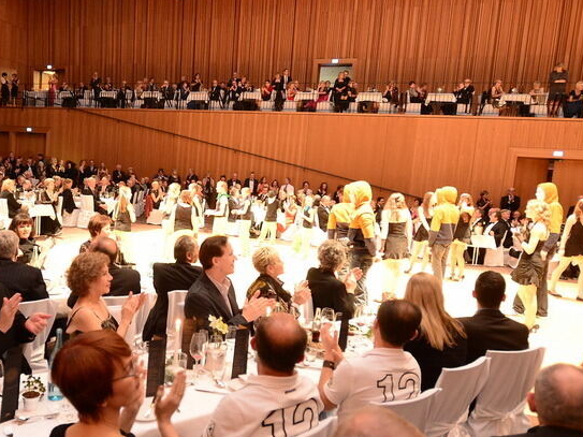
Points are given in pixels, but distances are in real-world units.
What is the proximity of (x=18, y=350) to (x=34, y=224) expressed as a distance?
8864 mm

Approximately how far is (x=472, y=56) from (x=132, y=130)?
33.9ft

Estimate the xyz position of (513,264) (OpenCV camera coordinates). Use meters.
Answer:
(4.27, 0.91, 11.84)

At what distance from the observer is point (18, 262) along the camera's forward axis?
388 cm

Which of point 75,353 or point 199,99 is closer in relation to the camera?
point 75,353

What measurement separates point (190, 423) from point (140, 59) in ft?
63.1

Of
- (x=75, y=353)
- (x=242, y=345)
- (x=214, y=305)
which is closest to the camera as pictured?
(x=75, y=353)

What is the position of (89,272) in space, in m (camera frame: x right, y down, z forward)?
(-1.06, 0.28, 2.78)

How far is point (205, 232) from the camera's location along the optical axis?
43.5ft

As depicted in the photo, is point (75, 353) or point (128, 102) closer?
point (75, 353)

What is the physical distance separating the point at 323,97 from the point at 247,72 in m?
4.20

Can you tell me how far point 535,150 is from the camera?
45.5 feet

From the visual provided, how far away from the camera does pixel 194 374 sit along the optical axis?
2832 mm

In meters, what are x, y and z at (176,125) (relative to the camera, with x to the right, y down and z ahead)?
(-3.57, -2.89, 16.72)

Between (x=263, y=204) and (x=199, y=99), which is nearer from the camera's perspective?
(x=263, y=204)

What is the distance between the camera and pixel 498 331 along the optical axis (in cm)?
340

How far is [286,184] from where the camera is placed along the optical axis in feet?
50.3

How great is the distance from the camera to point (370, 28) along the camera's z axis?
695 inches

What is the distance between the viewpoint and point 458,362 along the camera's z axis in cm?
318

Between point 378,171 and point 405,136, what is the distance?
1.09 metres

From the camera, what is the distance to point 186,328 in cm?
336

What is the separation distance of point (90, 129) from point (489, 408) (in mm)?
16794

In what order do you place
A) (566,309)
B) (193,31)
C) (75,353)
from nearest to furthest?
1. (75,353)
2. (566,309)
3. (193,31)
